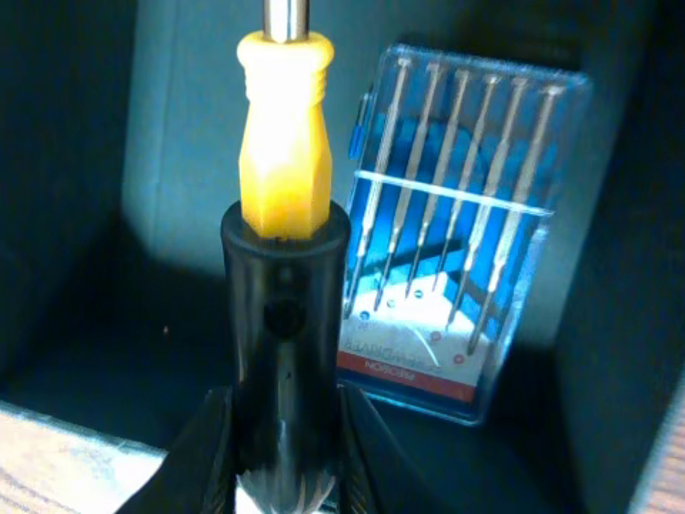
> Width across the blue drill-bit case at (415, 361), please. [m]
0.074 m.
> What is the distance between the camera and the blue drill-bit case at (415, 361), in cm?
19.3 cm.
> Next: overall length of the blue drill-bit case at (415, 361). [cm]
13.6 cm.
